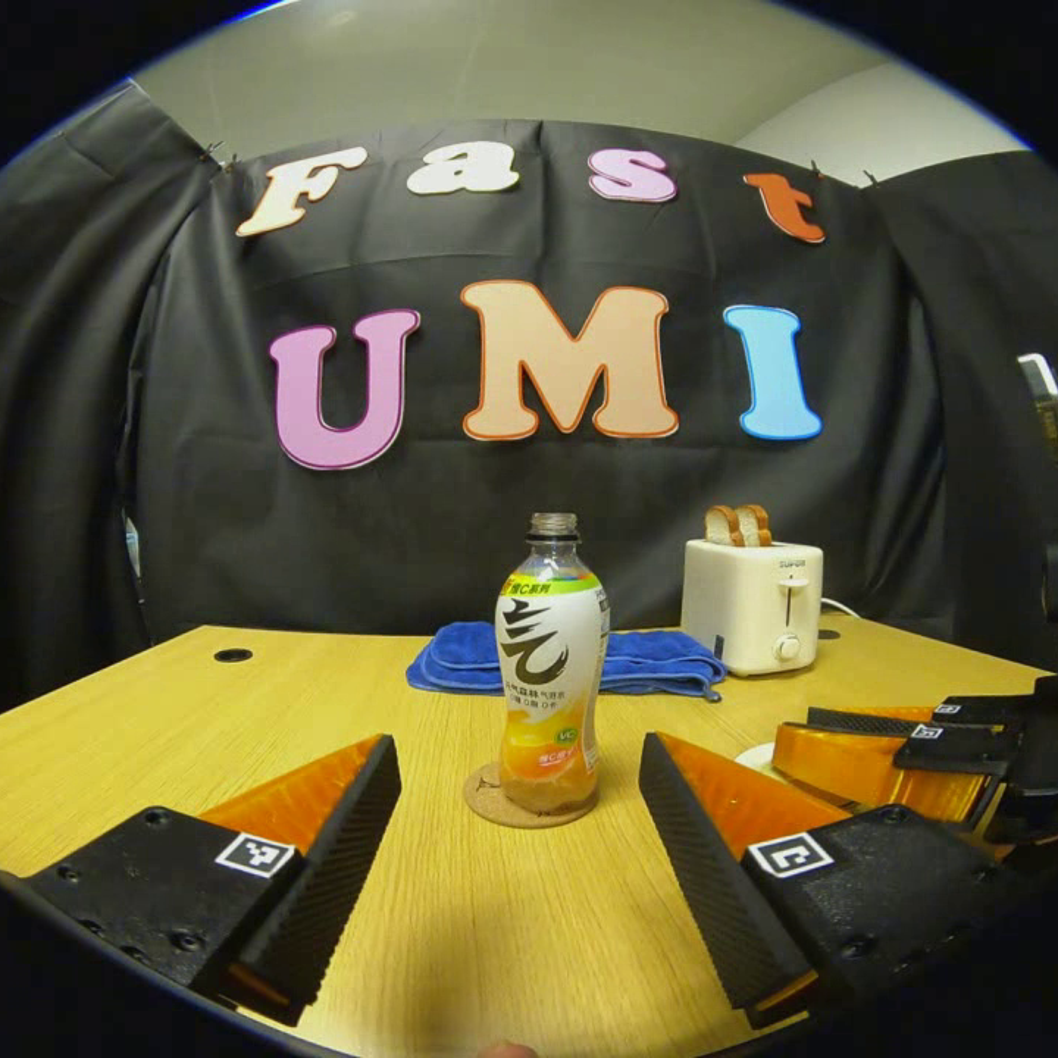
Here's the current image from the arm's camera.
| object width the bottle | 5 centimeters |
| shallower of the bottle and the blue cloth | the bottle |
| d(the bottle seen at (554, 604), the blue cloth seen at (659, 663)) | 30 centimeters |
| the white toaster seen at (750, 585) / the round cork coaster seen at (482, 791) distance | 36 centimeters |
